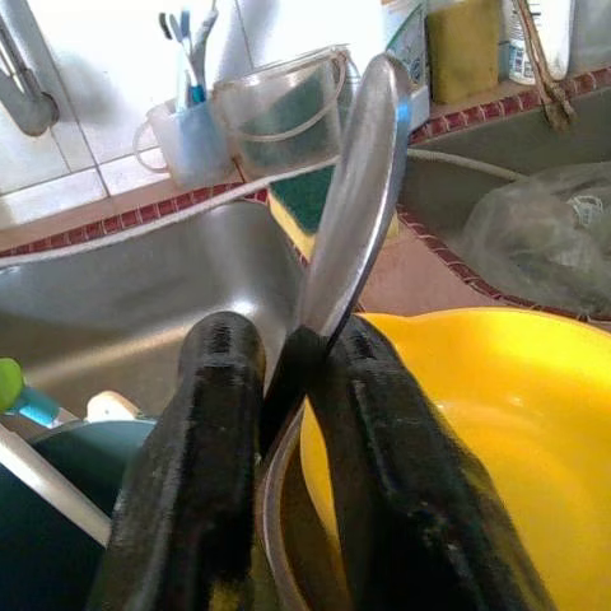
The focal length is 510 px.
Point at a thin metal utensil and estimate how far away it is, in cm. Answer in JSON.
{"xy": [367, 178], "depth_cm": 7.8}
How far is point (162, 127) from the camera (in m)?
0.485
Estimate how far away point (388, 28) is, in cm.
43.5
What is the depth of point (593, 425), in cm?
16.9
